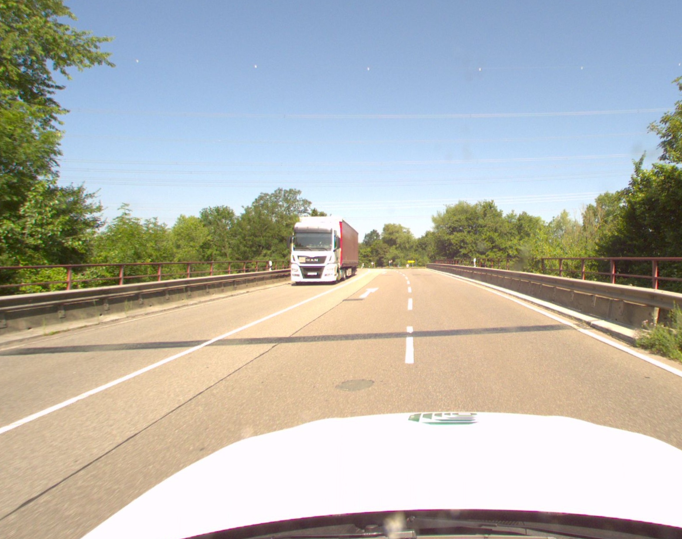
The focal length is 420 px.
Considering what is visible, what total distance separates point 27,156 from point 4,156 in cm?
110

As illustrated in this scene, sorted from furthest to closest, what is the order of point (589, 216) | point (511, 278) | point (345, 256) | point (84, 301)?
point (589, 216), point (345, 256), point (511, 278), point (84, 301)

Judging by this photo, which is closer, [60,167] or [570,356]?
[570,356]

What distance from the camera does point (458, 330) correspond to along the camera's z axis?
822cm

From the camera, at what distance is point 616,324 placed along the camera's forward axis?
7.20 meters

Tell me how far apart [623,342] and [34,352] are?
993 centimetres

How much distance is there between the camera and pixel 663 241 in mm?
11078

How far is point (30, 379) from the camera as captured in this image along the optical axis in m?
6.70

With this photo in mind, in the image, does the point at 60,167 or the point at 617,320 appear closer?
the point at 617,320

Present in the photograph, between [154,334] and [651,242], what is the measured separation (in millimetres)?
13910

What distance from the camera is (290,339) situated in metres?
8.36

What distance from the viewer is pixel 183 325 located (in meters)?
10.8

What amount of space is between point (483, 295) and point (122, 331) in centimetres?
1055

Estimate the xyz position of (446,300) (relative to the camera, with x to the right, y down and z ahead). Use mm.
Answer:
(3626, 1032, 13848)

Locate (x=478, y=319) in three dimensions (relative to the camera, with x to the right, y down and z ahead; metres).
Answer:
(3.24, 1.16, 9.39)

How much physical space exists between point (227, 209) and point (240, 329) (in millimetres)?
65625

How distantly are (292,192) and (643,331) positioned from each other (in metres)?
60.3

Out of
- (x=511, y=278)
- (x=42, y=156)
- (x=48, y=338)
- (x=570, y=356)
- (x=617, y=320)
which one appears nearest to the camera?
(x=570, y=356)

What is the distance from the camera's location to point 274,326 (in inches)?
395

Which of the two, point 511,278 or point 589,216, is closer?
point 511,278

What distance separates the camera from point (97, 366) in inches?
277

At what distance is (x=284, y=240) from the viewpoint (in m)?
63.8

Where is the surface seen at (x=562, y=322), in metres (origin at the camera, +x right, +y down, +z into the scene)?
(4.75, 1.15, 8.26)
